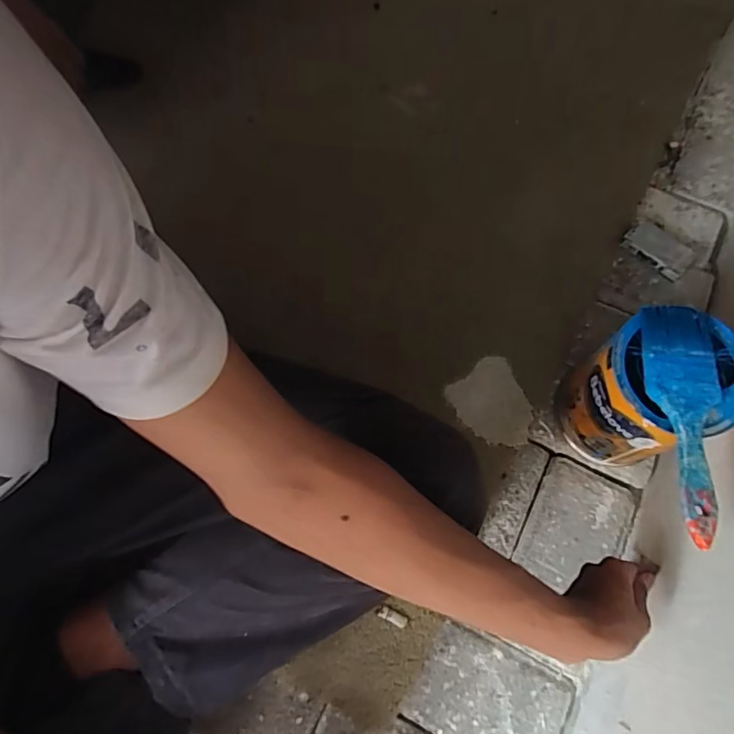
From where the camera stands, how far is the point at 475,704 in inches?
20.07

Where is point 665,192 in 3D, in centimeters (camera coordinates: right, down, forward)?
(43.8, -25.5, 71.9)

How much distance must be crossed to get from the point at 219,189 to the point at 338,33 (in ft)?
1.371

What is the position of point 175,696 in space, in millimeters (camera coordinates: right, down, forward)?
(-158, 273, 428)

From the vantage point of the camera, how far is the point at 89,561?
17.27 inches

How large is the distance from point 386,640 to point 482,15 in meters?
0.958

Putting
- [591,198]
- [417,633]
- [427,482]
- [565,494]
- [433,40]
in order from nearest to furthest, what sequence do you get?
1. [427,482]
2. [417,633]
3. [565,494]
4. [591,198]
5. [433,40]

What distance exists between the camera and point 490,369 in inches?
24.58

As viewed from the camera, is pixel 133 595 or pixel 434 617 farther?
pixel 434 617

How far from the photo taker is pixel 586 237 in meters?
0.687

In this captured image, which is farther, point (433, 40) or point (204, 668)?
point (433, 40)

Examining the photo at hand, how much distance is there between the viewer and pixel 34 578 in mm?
433

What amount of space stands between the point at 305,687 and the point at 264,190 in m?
0.624

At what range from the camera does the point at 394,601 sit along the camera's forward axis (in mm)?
535

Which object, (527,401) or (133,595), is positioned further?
(527,401)

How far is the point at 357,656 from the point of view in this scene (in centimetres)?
52.1

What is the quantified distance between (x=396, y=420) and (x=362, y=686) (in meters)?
0.295

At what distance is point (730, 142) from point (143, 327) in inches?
36.04

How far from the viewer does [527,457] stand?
0.595 meters

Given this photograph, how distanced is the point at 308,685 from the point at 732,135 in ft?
3.139

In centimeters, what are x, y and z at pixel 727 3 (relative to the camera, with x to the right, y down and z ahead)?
(62.4, -62.8, 83.9)

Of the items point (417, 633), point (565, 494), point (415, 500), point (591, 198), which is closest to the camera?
point (415, 500)

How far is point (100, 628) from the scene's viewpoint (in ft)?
1.527
